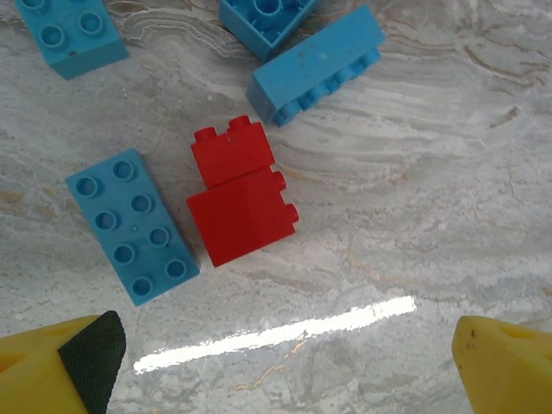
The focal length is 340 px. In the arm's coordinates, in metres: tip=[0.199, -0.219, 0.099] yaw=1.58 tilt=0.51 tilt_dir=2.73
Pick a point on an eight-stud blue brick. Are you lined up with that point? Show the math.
Eight-stud blue brick: at (132, 226)
Going straight down, the gripper lands at: (248, 277)
Error right in the picture ≈ -0.053 m
Error up in the picture ≈ 0.028 m
Picture right, in the arm's axes = (cos(yaw), sin(yaw)) = (cos(1.58), sin(1.58)) = (-0.009, 1.000)
Picture up, in the arm's axes = (-sin(yaw), cos(yaw)) = (-1.000, -0.009)
Move = error right · picture right + error up · picture up = -0.053 · (-0.009, 1.000) + 0.028 · (-1.000, -0.009) = (-0.028, -0.053) m
Target = tip + move = (0.199, -0.219) + (-0.028, -0.053) = (0.171, -0.272) m
Length of the move = √((-0.028)² + (-0.053)²) = 0.060 m
Lined up (within 0.02 m)? 0.060 ≥ 0.02, so no
